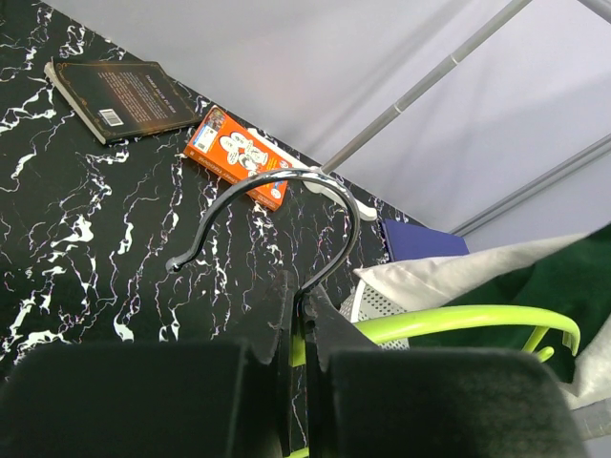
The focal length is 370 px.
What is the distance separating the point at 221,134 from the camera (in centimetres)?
70.1

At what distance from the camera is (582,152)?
93.2 centimetres

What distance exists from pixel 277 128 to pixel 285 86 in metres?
0.11

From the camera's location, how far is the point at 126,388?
0.105ft

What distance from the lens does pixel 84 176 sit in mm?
506

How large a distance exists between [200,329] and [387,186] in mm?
678

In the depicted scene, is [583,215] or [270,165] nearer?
[270,165]

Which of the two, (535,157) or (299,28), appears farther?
(535,157)

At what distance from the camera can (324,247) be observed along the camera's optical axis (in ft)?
2.50

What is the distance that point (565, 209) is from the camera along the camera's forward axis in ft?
3.11

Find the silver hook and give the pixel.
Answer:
[334, 187]

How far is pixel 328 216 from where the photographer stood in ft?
2.73

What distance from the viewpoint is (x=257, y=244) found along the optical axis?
0.65 m

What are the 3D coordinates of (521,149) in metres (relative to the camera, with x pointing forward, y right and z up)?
(0.924, 0.539, 0.208)

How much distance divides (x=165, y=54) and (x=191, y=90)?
0.08 meters

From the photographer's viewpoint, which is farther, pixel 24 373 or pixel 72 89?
pixel 72 89

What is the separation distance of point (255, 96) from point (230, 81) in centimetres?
5.9

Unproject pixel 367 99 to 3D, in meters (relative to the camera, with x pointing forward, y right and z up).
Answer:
(0.796, 0.129, 0.285)
